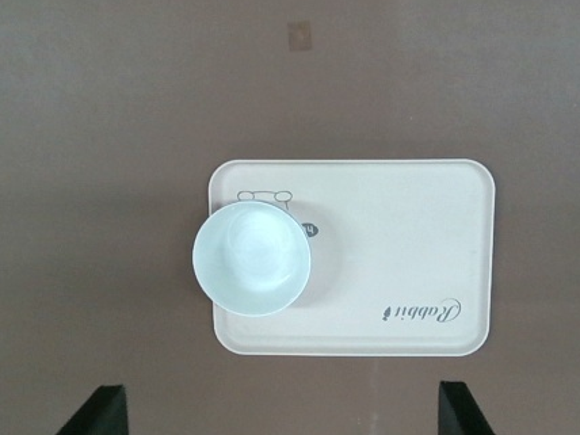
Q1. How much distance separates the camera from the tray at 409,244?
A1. Depth: 0.569 m.

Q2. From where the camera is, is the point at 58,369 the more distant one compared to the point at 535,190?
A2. yes

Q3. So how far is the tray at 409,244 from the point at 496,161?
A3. The distance is about 0.128 m.

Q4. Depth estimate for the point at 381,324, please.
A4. 0.589 m from the camera.

